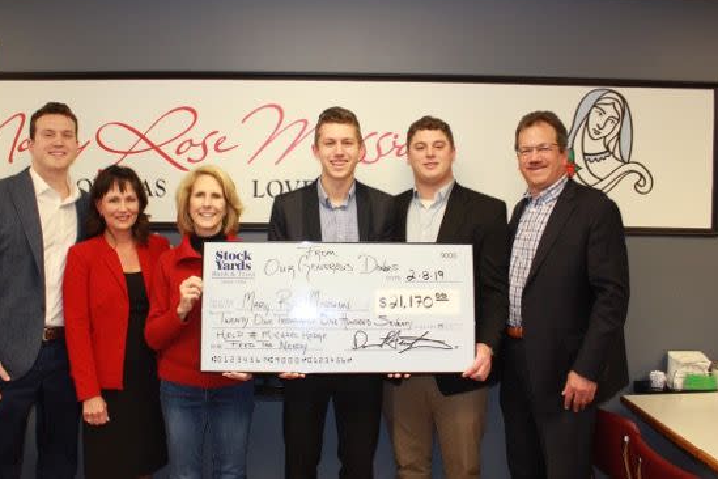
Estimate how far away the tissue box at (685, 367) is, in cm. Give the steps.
Edge pixels: (666, 370), (710, 370)
Actual size ≈ 22.0 cm
Size in the image = 710 - 666 = 44 px
Focal length ≈ 550 px
Distance = focal length · actual size / size in the image = 550 · 22.0 / 44 = 275.0 cm
